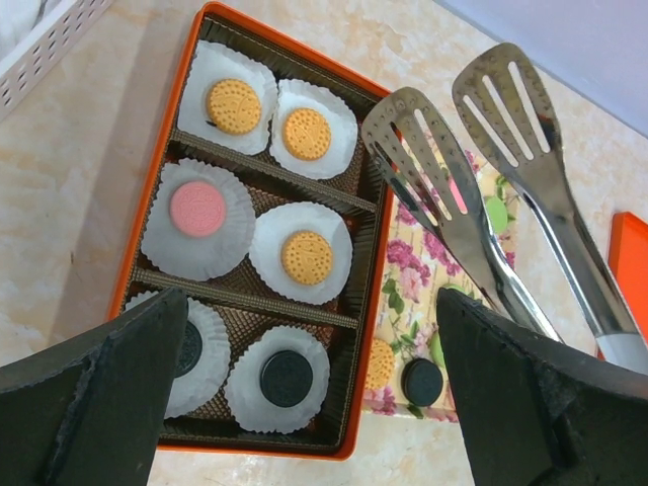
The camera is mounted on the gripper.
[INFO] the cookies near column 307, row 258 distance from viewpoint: 38.9 cm
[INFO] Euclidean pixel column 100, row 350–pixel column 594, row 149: 76.0 cm
